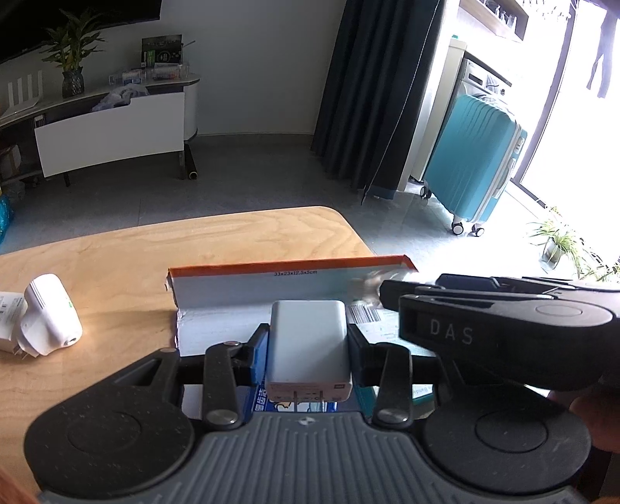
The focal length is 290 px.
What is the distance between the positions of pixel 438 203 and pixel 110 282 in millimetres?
1486

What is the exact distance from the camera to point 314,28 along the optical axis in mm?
1052

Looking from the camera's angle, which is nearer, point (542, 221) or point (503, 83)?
point (503, 83)

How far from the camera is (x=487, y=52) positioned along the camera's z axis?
149.2 centimetres

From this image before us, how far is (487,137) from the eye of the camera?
92.4 centimetres

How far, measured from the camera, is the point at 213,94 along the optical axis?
1.158 meters

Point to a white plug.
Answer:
(50, 314)

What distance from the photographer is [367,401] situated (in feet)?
0.588

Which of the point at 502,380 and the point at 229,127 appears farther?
the point at 229,127

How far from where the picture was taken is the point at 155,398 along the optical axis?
62 millimetres

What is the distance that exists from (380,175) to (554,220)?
1355 millimetres

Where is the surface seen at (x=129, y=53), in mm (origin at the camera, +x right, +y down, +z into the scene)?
(-783, -928, 814)

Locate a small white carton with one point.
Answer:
(8,322)

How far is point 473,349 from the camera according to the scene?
77 mm

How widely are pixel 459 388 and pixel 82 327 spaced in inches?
11.15

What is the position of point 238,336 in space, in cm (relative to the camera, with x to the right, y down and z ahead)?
(-5.9, 5.8, 23.3)

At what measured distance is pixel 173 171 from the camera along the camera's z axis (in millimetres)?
1133

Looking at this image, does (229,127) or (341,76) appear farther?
(229,127)

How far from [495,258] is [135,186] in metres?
1.617
